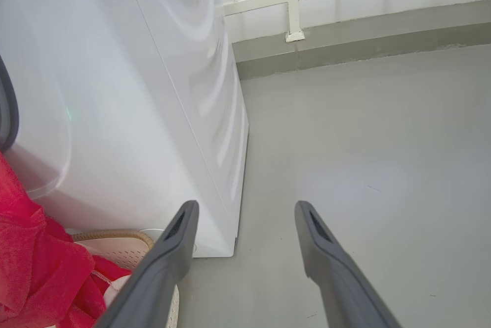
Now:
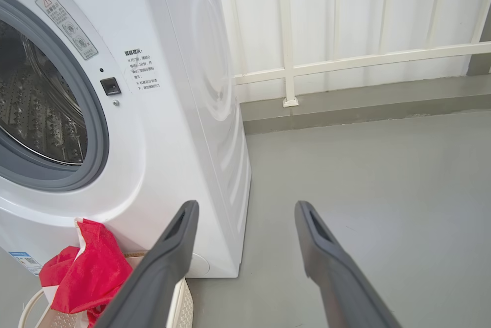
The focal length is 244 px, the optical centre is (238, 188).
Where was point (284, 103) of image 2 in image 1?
[287, 37]
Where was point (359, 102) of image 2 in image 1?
[379, 31]
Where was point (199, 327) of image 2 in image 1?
[187, 318]
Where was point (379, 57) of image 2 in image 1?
out of view
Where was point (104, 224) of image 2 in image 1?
[46, 200]
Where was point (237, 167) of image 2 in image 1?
[226, 116]
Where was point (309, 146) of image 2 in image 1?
[318, 89]
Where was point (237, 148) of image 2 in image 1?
[226, 89]
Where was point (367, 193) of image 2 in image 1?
[393, 144]
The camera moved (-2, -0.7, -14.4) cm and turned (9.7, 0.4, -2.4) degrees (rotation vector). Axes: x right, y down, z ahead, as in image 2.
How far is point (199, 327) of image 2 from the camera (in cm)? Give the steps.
In image 1: (187, 318)
Lens distortion: small
Without the rotation = (187, 318) rotated by (-9.7, -0.4, 2.4) degrees = (172, 374)
Parallax in y = 374 − 327 = 47 px
Pixels from centre = 374 − 188 = 186 px
Depth = (focal length × move down − pixels from centre × move ahead) ÷ parallax = (244 × (-0.7) − 186 × (-14.4)) ÷ 47 = (-170.8 − (-2678.4)) ÷ 47 = 2507.6 ÷ 47 = 53.4 cm
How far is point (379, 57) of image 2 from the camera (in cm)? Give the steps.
In image 1: out of view, so can't triangulate
Estimated depth ≈ 110.5 cm
